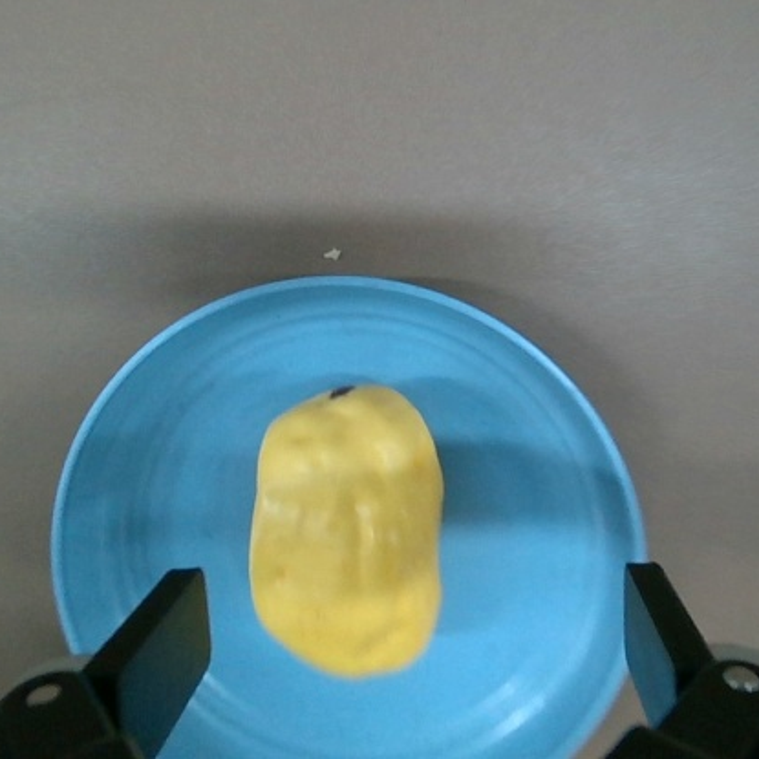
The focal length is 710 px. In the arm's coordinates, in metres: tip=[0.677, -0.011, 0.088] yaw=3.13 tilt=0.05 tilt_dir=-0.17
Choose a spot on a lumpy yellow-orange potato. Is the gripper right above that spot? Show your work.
Lumpy yellow-orange potato: at (342, 556)
Spot straight below the gripper: (434, 502)
Error right in the image ≈ -0.025 m
Error up in the image ≈ -0.009 m
Image right, in the arm's axes = (cos(yaw), sin(yaw)) = (cos(3.13), sin(3.13)) = (-1.000, 0.012)
Image up, in the arm's axes = (-sin(yaw), cos(yaw)) = (-0.012, -1.000)
Move = error right * image right + error up * image up = -0.025 * (-1.000, 0.012) + (-0.009) * (-0.012, -1.000) = (0.025, 0.009) m
Target = tip + move = (0.677, -0.011) + (0.025, 0.009) = (0.702, -0.002) m
Length of the move = sqrt(0.025^2 + 0.009^2) = 0.027 m
Lined up (within 0.02 m)? 0.027 >= 0.02, so no
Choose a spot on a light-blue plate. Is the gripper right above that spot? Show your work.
Light-blue plate: at (518, 675)
Spot straight below the gripper: (434, 502)
Error right in the image ≈ 0.026 m
Error up in the image ≈ -0.076 m
Image right, in the arm's axes = (cos(yaw), sin(yaw)) = (cos(3.13), sin(3.13)) = (-1.000, 0.012)
Image up, in the arm's axes = (-sin(yaw), cos(yaw)) = (-0.012, -1.000)
Move = error right * image right + error up * image up = 0.026 * (-1.000, 0.012) + (-0.076) * (-0.012, -1.000) = (-0.025, 0.076) m
Target = tip + move = (0.677, -0.011) + (-0.025, 0.076) = (0.652, 0.065) m
Length of the move = sqrt((-0.025)^2 + 0.076^2) = 0.080 m
Lined up (within 0.02 m)? 0.080 >= 0.02, so no
